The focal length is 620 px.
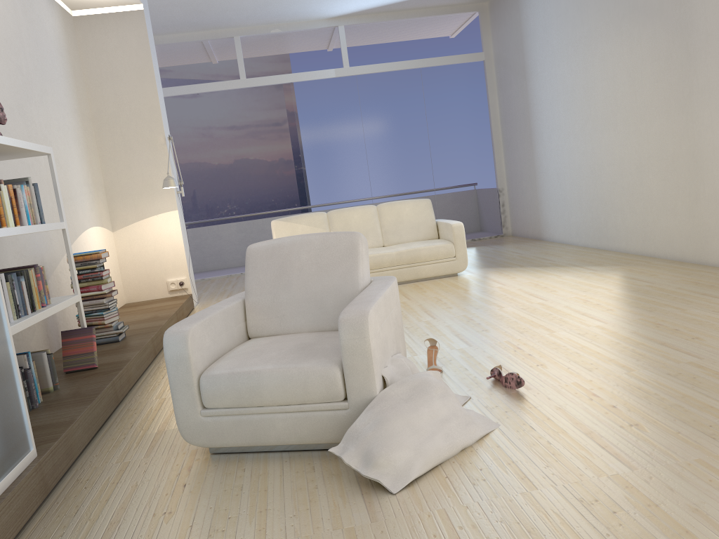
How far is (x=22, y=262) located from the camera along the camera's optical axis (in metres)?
4.27

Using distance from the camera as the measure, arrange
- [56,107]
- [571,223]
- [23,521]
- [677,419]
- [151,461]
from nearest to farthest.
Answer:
1. [23,521]
2. [677,419]
3. [151,461]
4. [56,107]
5. [571,223]

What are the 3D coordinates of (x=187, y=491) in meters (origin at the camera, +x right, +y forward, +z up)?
(-0.66, 2.38, -0.85)

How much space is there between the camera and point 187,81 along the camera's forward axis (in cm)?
1406

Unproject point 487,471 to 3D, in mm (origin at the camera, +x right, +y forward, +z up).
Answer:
(456, 2216, -721)

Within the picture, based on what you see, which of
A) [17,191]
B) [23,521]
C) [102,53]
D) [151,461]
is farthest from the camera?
[102,53]

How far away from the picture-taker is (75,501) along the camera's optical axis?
7.97 feet

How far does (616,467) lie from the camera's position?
6.99 ft

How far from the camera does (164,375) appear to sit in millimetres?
4146

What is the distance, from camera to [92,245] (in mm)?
5883

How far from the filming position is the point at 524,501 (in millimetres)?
1990

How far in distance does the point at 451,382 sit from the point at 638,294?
7.18 ft

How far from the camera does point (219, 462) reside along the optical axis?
262 centimetres

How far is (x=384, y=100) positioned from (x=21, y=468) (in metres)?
8.02

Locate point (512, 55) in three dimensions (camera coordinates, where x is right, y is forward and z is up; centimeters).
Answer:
(217, 882, 304)

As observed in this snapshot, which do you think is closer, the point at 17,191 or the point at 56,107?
the point at 17,191

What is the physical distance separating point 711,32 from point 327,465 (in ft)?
15.3

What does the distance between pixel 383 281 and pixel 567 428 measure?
1.12m

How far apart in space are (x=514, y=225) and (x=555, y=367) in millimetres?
6742

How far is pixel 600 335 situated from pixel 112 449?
2751 millimetres

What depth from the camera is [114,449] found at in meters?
2.93

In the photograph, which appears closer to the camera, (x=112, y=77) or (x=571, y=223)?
(x=112, y=77)

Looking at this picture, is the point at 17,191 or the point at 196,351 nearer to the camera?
the point at 196,351
